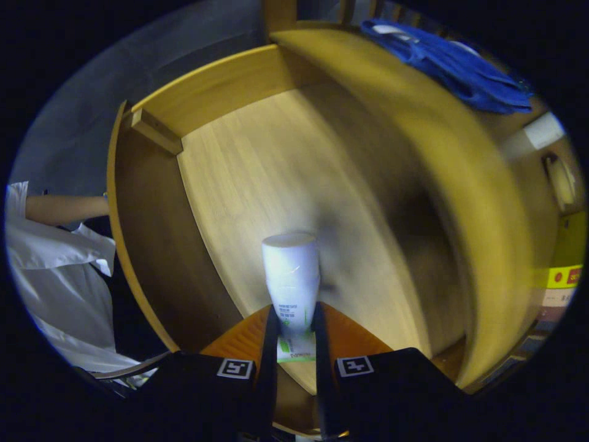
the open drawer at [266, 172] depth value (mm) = 203
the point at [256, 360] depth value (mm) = 67
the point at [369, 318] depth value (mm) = 181
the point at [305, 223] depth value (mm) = 195
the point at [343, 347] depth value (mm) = 76
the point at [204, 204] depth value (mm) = 207
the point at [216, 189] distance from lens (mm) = 207
